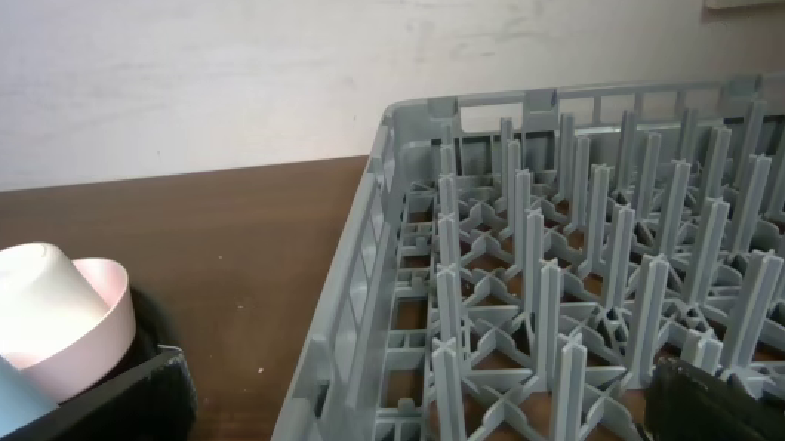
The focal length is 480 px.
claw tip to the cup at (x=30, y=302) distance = 32 cm.
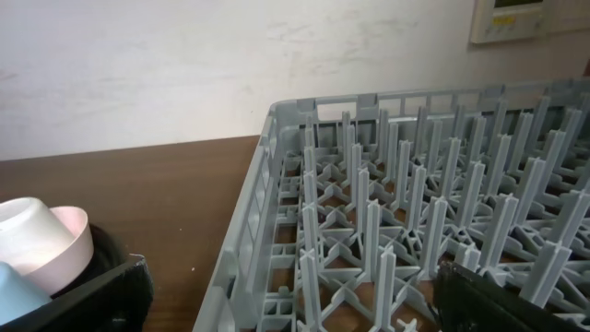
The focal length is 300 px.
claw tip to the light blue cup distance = 26 cm.
